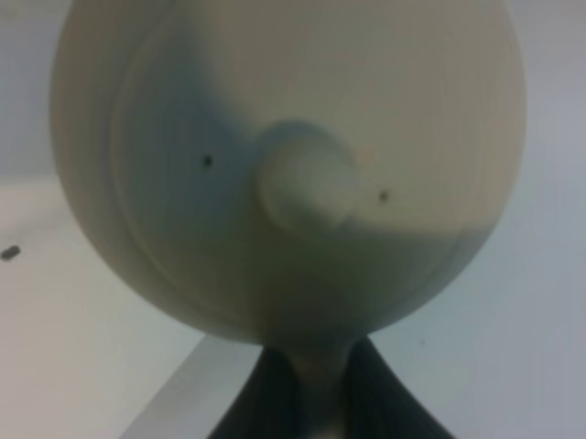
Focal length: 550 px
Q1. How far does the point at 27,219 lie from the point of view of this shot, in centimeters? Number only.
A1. 19.5

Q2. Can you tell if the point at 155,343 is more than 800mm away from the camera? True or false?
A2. false

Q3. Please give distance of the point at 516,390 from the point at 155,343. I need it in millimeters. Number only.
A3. 229

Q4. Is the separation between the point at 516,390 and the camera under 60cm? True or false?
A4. true

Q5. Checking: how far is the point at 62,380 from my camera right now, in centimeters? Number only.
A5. 30.2

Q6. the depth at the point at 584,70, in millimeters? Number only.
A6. 296

